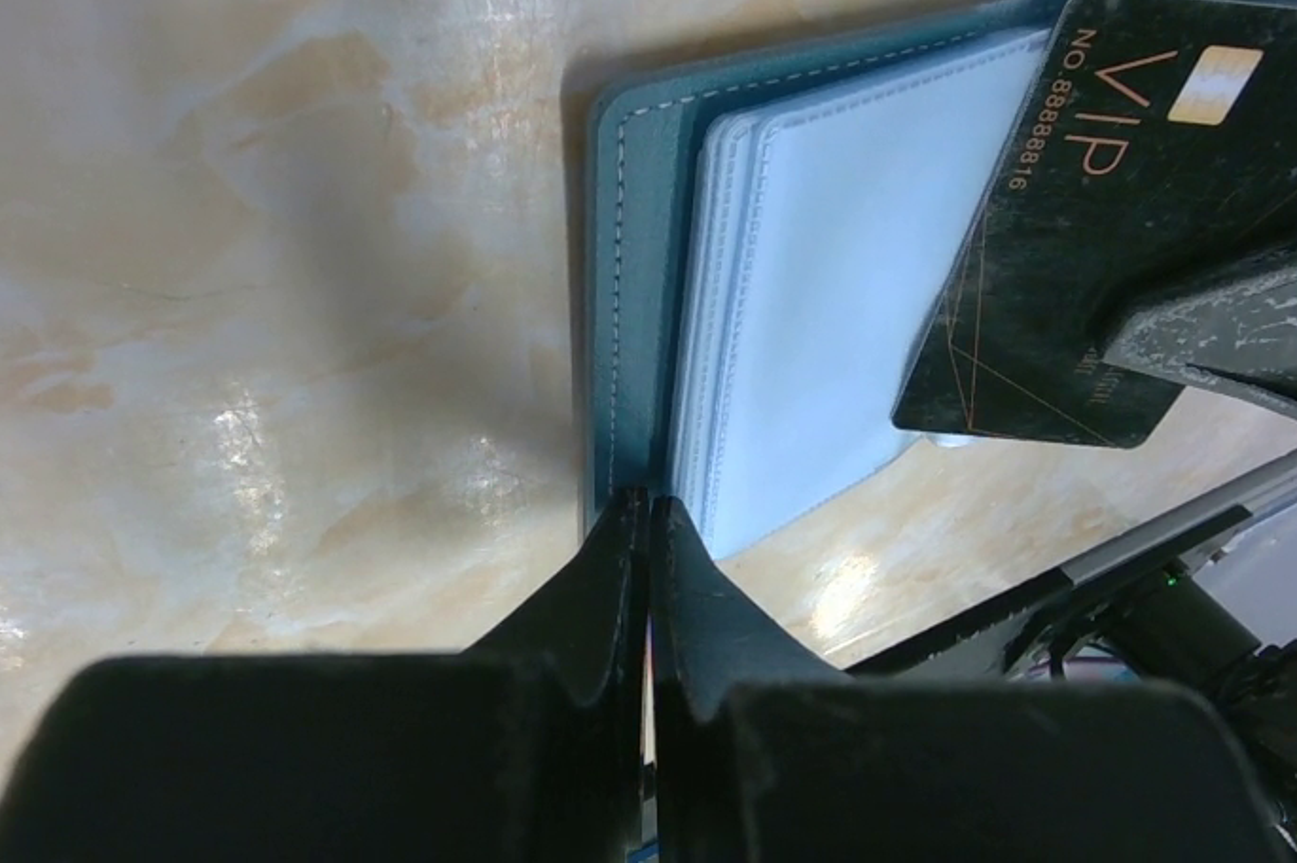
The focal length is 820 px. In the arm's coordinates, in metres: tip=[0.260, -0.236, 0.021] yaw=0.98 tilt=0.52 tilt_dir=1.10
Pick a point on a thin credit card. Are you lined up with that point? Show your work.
Thin credit card: pixel (1208, 105)
Going straight down, the gripper lands at: (621, 480)
Error right in the picture ≈ 0.087 m
Error up in the picture ≈ 0.066 m
Picture right, in the arm's axes = (cos(yaw), sin(yaw)) = (cos(0.98), sin(0.98)) = (0.557, 0.830)
Picture up, in the arm's axes = (-sin(yaw), cos(yaw)) = (-0.830, 0.557)
Move = error right · picture right + error up · picture up = 0.087 · (0.557, 0.830) + 0.066 · (-0.830, 0.557) = (-0.006, 0.109) m
New position = tip + move = (0.260, -0.236) + (-0.006, 0.109) = (0.254, -0.127) m
Length of the move = √((-0.006)² + 0.109²) = 0.109 m
Lined up (within 0.02 m)? 0.109 ≥ 0.02, so no
